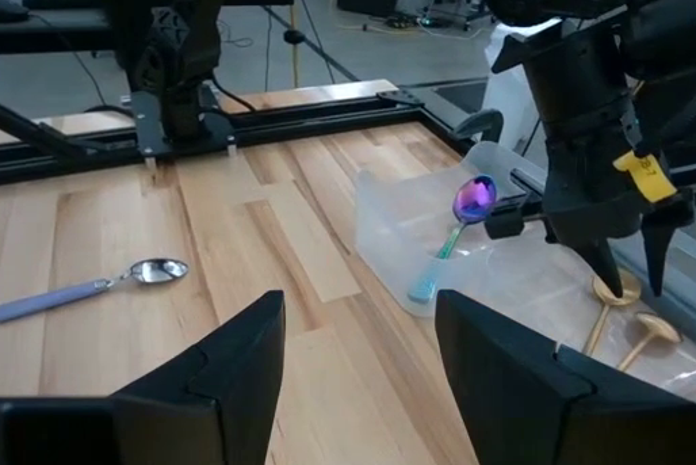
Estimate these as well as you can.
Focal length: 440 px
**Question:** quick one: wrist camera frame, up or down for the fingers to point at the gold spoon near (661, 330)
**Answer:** Down

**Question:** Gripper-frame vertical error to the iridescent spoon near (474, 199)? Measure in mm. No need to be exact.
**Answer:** Down 79 mm

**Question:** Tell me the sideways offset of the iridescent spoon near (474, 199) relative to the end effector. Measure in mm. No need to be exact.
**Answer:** Right 148 mm

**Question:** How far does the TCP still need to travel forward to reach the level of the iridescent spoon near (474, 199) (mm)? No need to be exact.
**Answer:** 357 mm

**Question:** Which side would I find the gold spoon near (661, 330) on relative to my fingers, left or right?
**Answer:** Right

